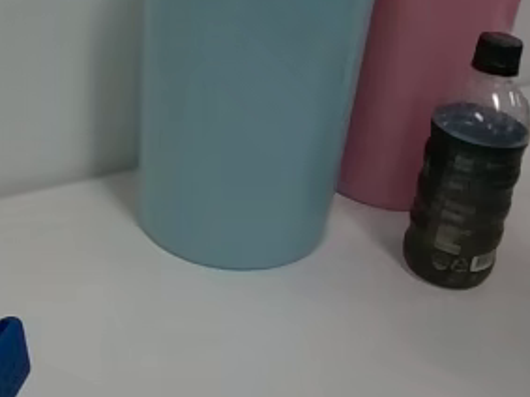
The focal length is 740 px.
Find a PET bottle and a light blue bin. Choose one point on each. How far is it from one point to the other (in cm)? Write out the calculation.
PET bottle: pixel (463, 163), depth: about 47.7 cm
Light blue bin: pixel (253, 85), depth: about 44.2 cm
Gap in the image plane: about 14.2 cm
Depth gap = 47.7 - 44.2 = 3.5 cm
Straight-line distance = sqrt(gap in the image plane^2 + depth gap^2) = sqrt(14.2^2 + 3.5^2) = 14.6 cm
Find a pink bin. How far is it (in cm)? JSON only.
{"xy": [424, 49], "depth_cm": 54.9}
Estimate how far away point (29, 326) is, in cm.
41.1
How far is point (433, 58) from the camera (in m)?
0.55
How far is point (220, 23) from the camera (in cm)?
42.7
